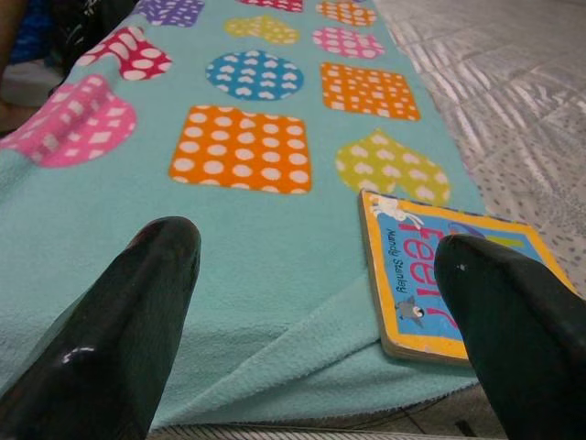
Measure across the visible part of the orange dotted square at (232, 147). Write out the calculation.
Actual size ≈ 13.6 cm
Edge pixels: (179, 142), (308, 156)
Apparent size = √((308 - 179)² + (156 - 142)²) = 130 px
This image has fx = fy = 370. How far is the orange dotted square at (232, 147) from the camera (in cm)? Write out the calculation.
Distance from the camera = focal length · actual size / apparent size = 370 · 13.6 / 130 = 38.7 cm
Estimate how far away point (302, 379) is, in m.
0.240
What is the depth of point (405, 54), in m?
0.683
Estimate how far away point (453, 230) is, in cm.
35.0
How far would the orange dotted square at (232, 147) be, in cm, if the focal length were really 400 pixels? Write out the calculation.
Distance from the camera = focal length · actual size / apparent size = 400 · 13.6 / 130 = 41.8 cm
